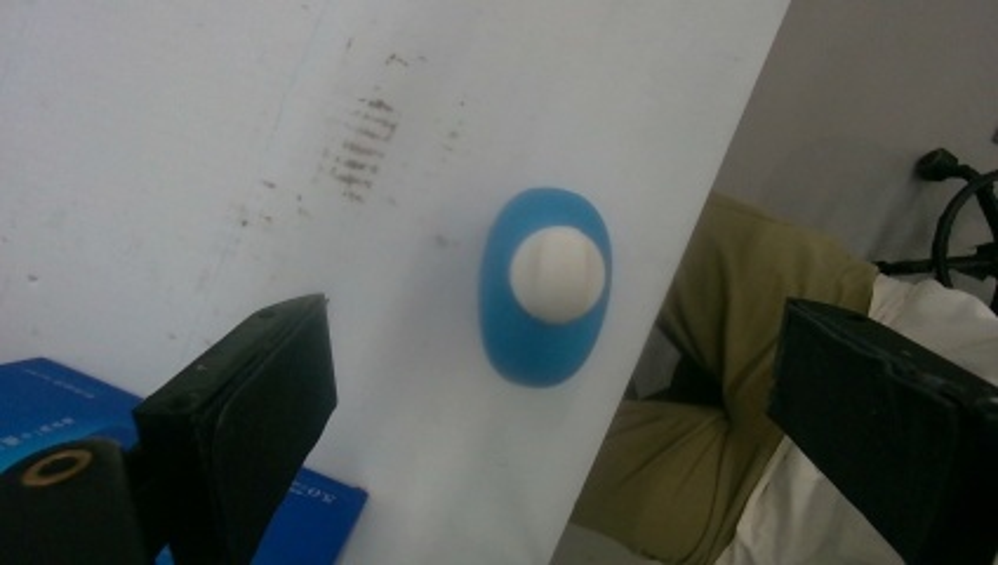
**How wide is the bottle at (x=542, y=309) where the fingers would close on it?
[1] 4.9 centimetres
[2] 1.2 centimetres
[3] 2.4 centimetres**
1

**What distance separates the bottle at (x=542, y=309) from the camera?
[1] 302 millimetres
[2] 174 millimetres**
2

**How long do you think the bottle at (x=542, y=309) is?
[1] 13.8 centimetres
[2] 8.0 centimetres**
2

